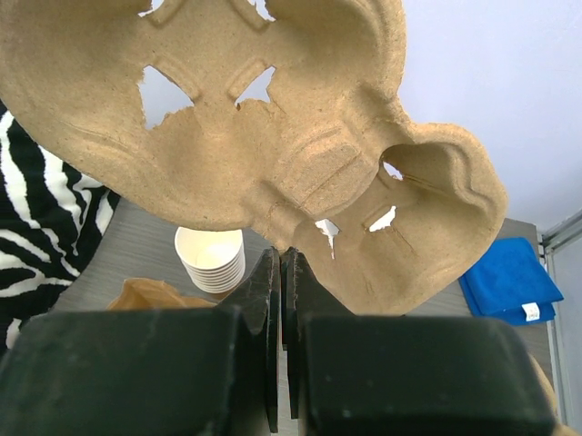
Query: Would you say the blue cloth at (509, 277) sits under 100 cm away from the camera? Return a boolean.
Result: true
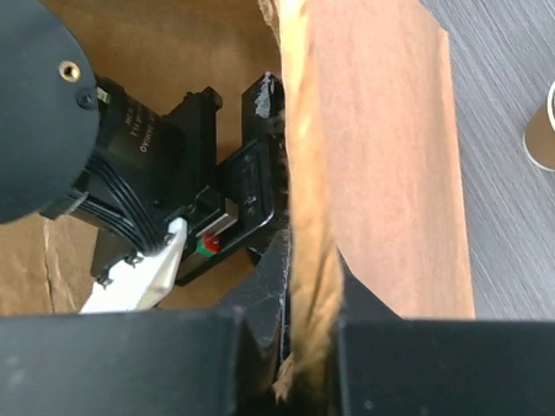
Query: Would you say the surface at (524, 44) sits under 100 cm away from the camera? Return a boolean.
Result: true
